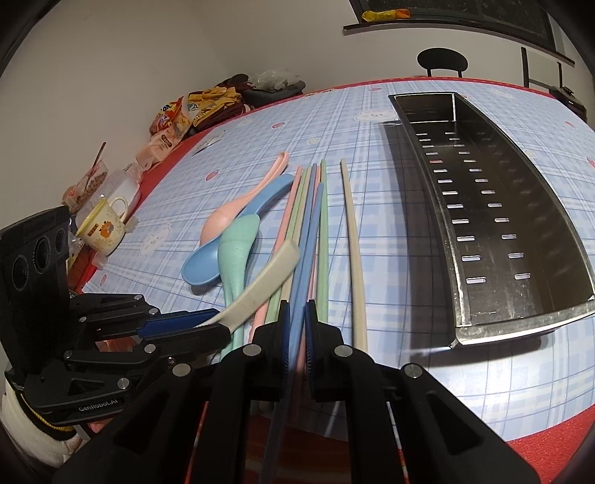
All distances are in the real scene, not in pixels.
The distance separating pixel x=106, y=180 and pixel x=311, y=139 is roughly 18.6 in.
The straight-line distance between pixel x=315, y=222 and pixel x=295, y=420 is 5.5 in.
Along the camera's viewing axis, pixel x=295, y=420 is 3.8 in out.
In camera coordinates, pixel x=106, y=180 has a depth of 15.0 in.
